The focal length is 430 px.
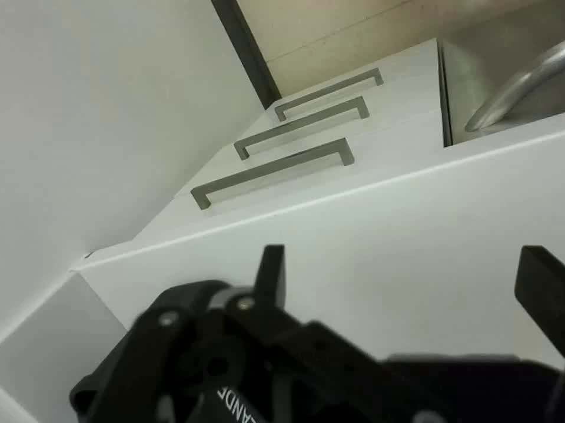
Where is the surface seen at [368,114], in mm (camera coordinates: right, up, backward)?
(136, 152, -669)

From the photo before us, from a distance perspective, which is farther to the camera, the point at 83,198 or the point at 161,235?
the point at 83,198

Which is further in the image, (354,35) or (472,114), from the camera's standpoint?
(354,35)

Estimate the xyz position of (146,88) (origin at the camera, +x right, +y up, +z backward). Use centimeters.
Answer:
(-25.9, 23.8, -85.8)

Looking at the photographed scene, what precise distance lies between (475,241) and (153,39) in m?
0.785

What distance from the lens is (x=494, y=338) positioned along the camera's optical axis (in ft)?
1.556

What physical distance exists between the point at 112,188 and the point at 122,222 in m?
0.057

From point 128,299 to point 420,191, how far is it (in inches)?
16.21

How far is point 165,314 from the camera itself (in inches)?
4.28

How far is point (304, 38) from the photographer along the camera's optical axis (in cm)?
126.7

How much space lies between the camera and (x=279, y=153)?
0.714m

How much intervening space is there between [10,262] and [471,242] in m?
0.522

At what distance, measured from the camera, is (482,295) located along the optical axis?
446mm

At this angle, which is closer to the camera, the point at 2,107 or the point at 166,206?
the point at 2,107

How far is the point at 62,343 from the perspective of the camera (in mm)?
556

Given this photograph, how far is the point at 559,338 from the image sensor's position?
0.413 ft

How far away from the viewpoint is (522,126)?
380 millimetres

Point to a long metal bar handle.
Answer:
[276, 166]
